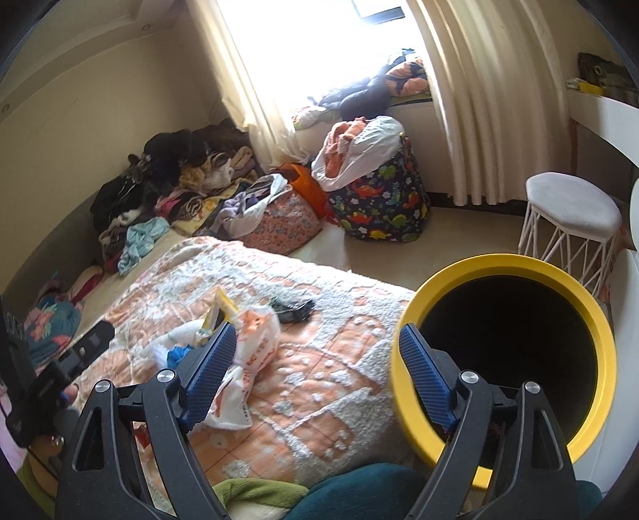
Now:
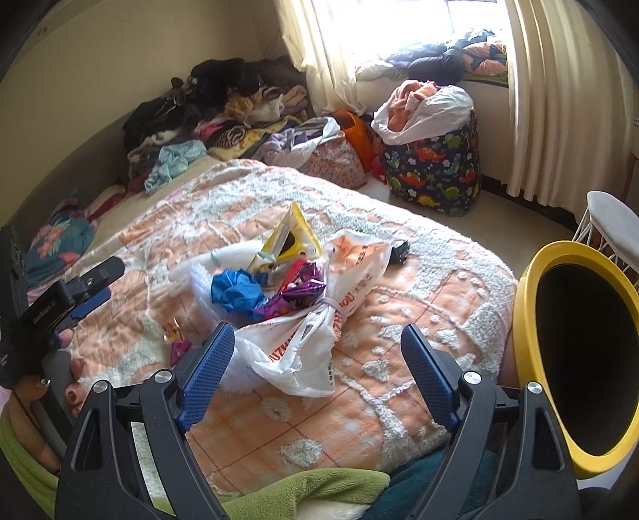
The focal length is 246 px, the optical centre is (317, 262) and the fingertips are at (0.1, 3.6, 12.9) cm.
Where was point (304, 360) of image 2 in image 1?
[222, 404]
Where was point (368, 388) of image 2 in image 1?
[277, 421]
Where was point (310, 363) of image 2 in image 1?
[228, 407]
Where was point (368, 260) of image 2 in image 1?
[263, 328]
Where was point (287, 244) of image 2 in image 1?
[219, 319]
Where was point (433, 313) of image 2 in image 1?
[328, 358]
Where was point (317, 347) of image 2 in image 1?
[231, 395]
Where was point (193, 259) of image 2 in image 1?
[158, 338]
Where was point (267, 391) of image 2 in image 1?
[211, 430]
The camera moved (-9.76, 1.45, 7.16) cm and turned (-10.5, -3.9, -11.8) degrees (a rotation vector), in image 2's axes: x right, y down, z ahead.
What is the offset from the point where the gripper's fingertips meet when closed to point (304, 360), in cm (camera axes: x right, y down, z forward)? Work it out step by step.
Match in image 1: (222, 404)
Lens distortion: too large to triangulate
Estimated depth ≈ 16.5 cm
Right of the camera ≈ -1.0 cm
Down from the camera ≈ 6.9 cm
From the fingertips = (right, down, depth) − fingertips = (-1.0, 6.9, 16.5) − (0.1, 3.6, 12.9) = (-1.1, 3.3, 3.6) cm
If I closed now, would that point be between the fingertips? no
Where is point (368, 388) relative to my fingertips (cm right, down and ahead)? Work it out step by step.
Match in image 1: (277, 421)
Lens distortion: too large to triangulate
Estimated depth ≈ 17.9 cm
Right of the camera ≈ 4.1 cm
Down from the camera ≈ 10.2 cm
From the fingertips = (right, down, depth) − fingertips = (4.1, 10.2, 17.9) − (0.1, 3.6, 12.9) = (4.0, 6.6, 5.0) cm
If I closed now, would that point be between the fingertips? no
